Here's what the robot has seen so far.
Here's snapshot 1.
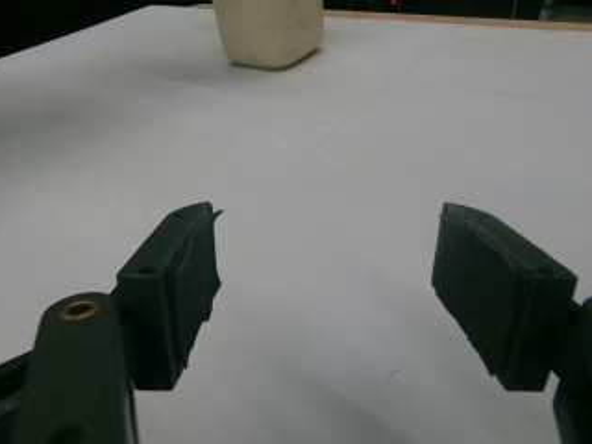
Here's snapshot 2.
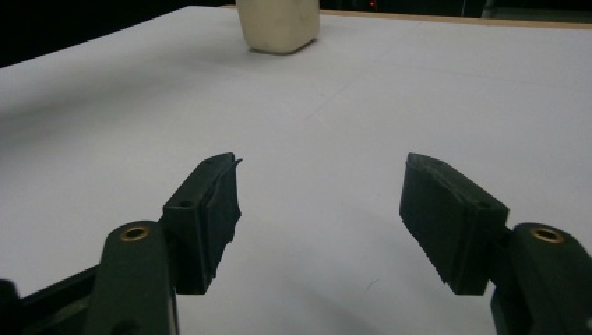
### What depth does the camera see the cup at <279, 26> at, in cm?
34.0

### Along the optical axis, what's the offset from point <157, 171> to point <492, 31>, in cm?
13.0

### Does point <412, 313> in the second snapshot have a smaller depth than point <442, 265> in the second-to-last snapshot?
Nope

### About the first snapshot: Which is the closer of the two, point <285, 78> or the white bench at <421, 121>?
white bench at <421, 121>

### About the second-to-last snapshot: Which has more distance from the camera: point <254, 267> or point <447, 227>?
point <254, 267>

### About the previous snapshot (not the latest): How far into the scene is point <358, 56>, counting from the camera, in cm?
37.1

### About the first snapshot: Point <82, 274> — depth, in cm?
19.3

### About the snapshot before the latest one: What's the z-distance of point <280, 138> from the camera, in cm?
27.1

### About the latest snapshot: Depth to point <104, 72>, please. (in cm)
39.7

